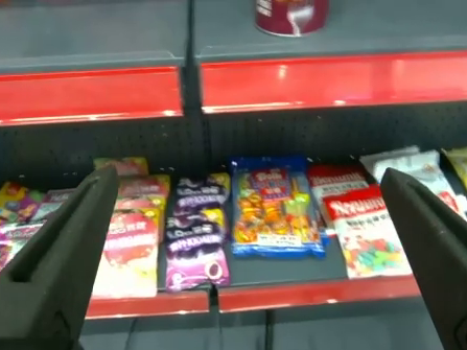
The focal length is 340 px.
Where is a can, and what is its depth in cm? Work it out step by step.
Position in the image: (285, 17)
Edges: (256, 18), (326, 18)
Size in pixels = 326 - 256 = 70 px
Actual size: about 6.1 cm
Depth = focal length * actual size / size in pixels = 340 * 6.1 / 70 = 29.6 cm
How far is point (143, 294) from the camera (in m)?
0.57
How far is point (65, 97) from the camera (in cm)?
27.7
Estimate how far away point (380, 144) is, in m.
0.76
